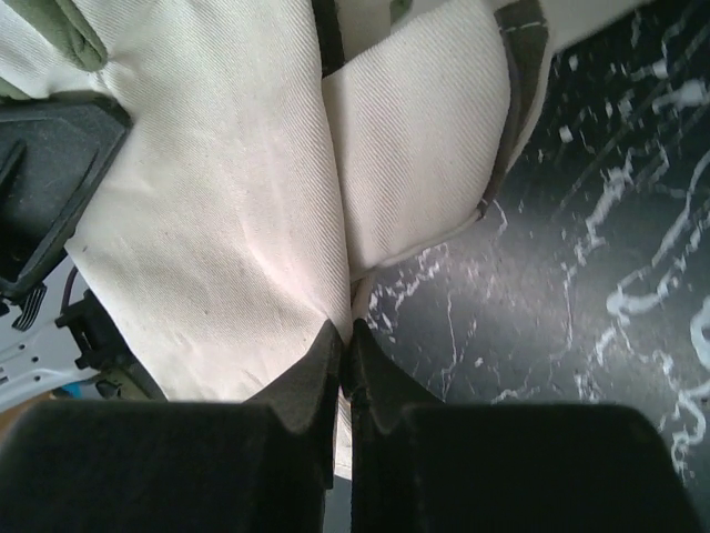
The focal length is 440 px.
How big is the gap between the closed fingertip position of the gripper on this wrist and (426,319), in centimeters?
20.1

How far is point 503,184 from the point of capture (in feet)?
0.891

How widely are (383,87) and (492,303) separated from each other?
0.738 feet

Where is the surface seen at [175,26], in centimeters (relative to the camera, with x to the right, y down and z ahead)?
(-5.1, -6.9, 12.1)

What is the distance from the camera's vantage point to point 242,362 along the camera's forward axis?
0.166m

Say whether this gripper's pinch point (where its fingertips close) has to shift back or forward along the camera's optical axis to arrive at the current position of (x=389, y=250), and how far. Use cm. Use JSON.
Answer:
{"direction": "back", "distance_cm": 2.9}

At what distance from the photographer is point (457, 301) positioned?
0.317 meters

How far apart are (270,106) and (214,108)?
0.075 feet

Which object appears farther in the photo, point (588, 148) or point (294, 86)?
point (588, 148)

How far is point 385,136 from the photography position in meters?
0.107

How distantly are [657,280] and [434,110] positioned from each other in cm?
20.0

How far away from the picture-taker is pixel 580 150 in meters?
0.237

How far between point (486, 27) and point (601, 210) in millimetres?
184

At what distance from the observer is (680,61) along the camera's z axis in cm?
20.0

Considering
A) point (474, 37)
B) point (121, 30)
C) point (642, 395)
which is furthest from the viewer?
point (642, 395)

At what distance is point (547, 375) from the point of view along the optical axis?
0.289m

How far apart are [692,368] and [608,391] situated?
4.8 centimetres

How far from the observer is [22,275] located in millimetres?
160

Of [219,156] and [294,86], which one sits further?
[219,156]

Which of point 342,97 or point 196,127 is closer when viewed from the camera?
point 342,97

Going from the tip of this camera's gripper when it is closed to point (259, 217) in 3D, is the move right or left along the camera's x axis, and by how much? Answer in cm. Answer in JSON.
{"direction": "left", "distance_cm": 2.8}

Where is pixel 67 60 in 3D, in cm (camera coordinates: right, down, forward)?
(-8.8, -6.4, 13.2)

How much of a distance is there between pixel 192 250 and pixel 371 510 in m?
0.118

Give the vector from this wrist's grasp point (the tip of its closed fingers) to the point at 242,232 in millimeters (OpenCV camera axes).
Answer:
(-35, -32, -5)

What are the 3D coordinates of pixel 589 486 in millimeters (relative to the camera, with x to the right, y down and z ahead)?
(16, 15, 30)

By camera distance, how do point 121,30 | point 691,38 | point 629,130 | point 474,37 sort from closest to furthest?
1. point 474,37
2. point 121,30
3. point 691,38
4. point 629,130

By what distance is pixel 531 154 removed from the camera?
0.255 metres
